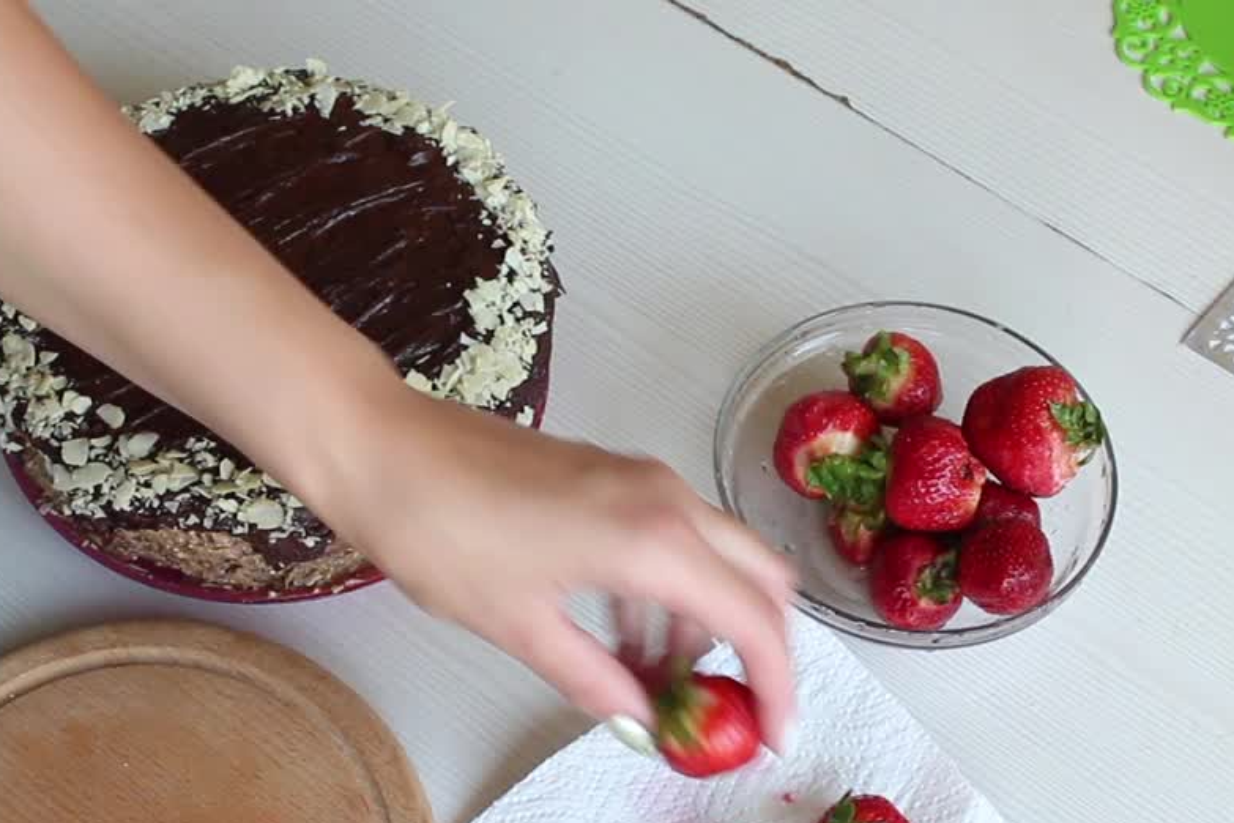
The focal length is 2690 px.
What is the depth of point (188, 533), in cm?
92.0
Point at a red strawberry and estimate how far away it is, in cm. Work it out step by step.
Pixel: (1033, 429)
Edges: (968, 407), (1092, 450)
Size in pixels = √((1092 − 968)² + (450 − 407)²) = 131 px
Real size ≈ 4.7 cm
Depth = focal length × real size / size in pixels = 2690 × 4.7 / 131 = 96.5 cm
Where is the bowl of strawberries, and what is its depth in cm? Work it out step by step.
Pixel: (918, 469)
Edges: (728, 396), (1103, 541)
Size in pixels = √((1103 − 728)² + (541 − 396)²) = 402 px
Real size ≈ 14.5 cm
Depth = focal length × real size / size in pixels = 2690 × 14.5 / 402 = 97.0 cm
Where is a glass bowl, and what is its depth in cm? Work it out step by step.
Pixel: (809, 517)
Edges: (728, 396), (1099, 551)
Size in pixels = √((1099 − 728)² + (551 − 396)²) = 402 px
Real size ≈ 15.0 cm
Depth = focal length × real size / size in pixels = 2690 × 15.0 / 402 = 100.4 cm
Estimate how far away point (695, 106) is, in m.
1.082
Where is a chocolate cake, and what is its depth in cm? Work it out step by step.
Pixel: (353, 251)
Edges: (54, 525), (486, 142)
Size in pixels = √((486 − 54)² + (525 − 142)²) = 577 px
Real size ≈ 20.5 cm
Depth = focal length × real size / size in pixels = 2690 × 20.5 / 577 = 95.6 cm
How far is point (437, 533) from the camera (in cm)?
78.1
